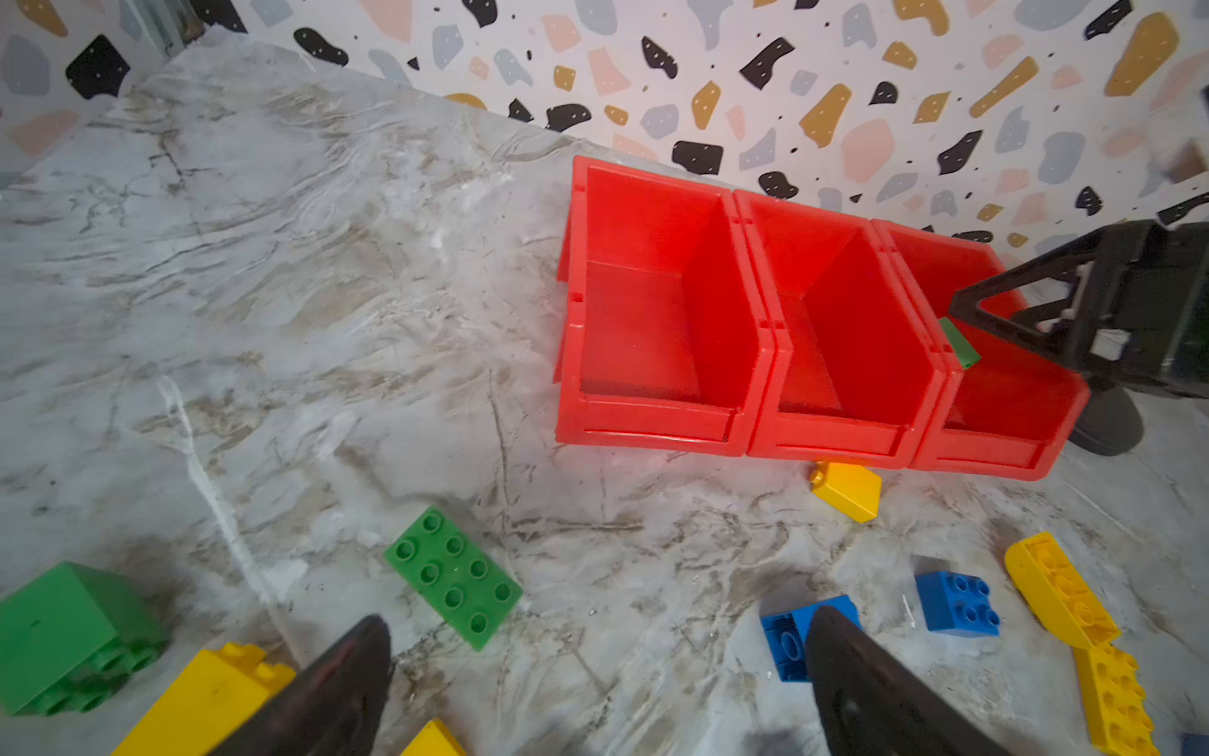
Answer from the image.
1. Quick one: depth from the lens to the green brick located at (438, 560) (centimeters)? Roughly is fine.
21 centimeters
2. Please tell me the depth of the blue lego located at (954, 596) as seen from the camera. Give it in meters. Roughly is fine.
0.26 meters
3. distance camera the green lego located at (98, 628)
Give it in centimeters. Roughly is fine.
16 centimeters
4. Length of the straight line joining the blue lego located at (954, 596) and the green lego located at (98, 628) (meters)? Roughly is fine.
0.42 meters
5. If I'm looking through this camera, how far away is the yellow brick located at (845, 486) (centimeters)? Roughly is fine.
29 centimeters
